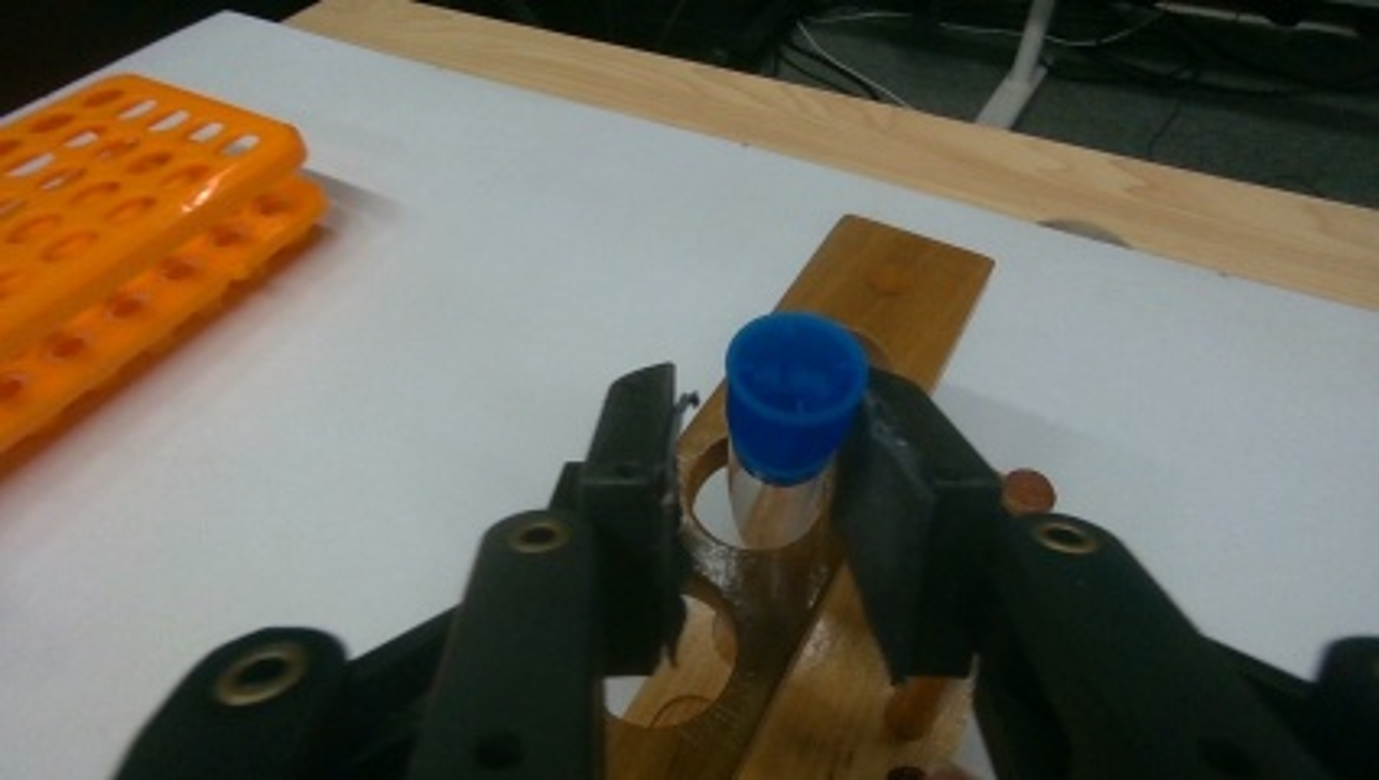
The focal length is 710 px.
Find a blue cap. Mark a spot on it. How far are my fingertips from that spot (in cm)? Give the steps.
Where the fingertips would meet: pixel (743, 430), depth ≈ 11.2 cm
Blue cap: pixel (798, 362), depth ≈ 7.1 cm
Forward = object depth - fingertip depth = 7.1 - 11.2 = -4.1 cm
Right of the fingertips ≈ 0.2 cm
Down from the fingertips ≈ -0.9 cm
Total distance = sqrt(forward^2 + right^2 + down^2) = sqrt((-4.1)^2 + 0.2^2 + (-0.9)^2) = 4.2 cm
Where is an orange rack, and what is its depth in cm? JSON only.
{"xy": [154, 190], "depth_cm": 25.7}
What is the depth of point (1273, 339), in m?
0.241
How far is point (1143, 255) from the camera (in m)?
0.271
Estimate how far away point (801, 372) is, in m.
0.071
